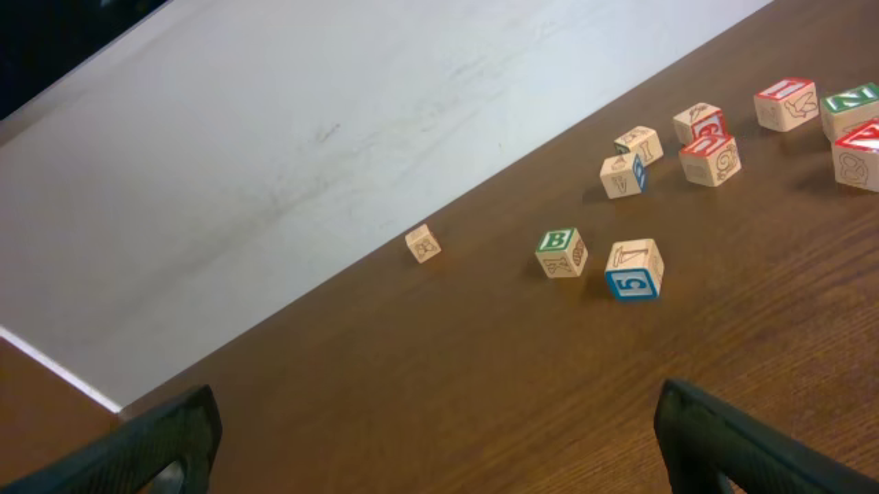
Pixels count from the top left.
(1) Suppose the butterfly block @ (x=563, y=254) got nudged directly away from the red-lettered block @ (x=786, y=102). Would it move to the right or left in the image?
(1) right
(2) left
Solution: 2
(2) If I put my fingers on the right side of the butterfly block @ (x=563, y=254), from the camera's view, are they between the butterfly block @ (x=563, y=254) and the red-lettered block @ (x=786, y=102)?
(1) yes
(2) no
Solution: 1
